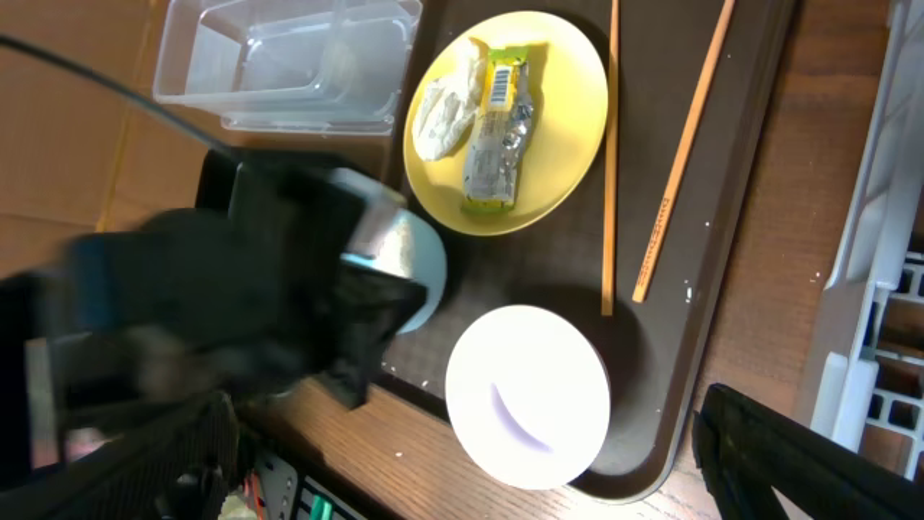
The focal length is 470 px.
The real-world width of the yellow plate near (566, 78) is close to 18.4 centimetres.
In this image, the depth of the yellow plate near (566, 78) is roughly 35.8 centimetres.
